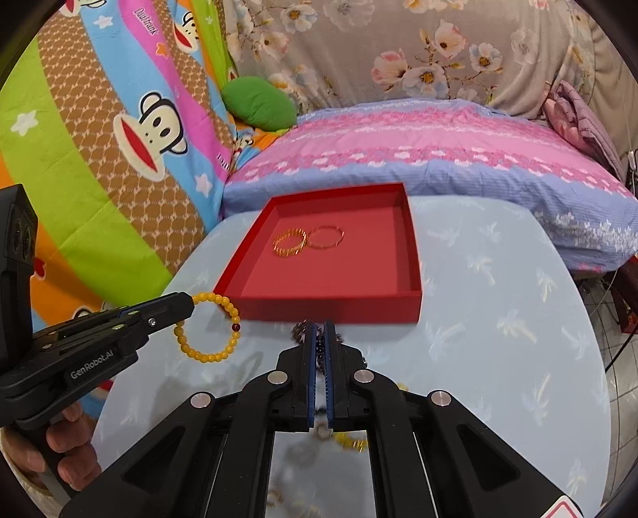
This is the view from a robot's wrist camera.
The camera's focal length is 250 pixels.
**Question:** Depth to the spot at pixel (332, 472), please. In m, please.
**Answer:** around 0.158m

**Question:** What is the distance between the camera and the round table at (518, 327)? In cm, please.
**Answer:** around 20.0cm

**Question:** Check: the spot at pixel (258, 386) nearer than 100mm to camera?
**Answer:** yes

